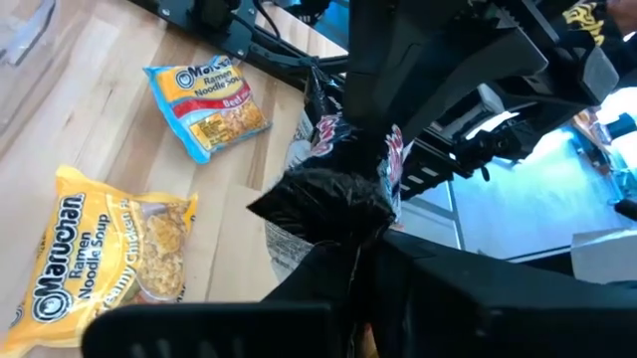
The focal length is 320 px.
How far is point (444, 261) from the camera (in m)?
0.06
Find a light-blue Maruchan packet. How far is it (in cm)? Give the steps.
Pixel: (213, 114)
Opposite edges: (186, 66), (231, 143)
Size in the image = √((231 − 186)² + (143 − 66)²) = 89 px
Actual size ≈ 10.2 cm
Distance from the camera = focal length × actual size ÷ size in the image = 320 × 10.2 ÷ 89 = 36.7 cm
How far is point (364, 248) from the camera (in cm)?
8.7
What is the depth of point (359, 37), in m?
0.14
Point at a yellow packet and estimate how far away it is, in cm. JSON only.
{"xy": [109, 260], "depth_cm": 26.9}
